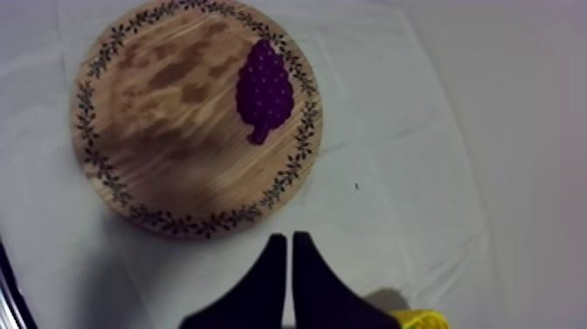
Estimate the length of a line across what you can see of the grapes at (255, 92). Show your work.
Actual size ≈ 6.5 cm
Endpoints: (236, 99), (289, 82)
Size in pixels = √((289 - 236)² + (99 - 82)²) = 56 px
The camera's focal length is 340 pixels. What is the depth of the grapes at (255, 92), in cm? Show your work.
Depth = focal length · actual size / size in pixels = 340 · 6.5 / 56 = 39.5 cm
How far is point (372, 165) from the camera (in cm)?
46.2
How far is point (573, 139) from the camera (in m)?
0.416
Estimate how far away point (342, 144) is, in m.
0.447
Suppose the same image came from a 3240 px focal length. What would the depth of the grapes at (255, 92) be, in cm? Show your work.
Depth = focal length · actual size / size in pixels = 3240 · 6.5 / 56 = 376.1 cm
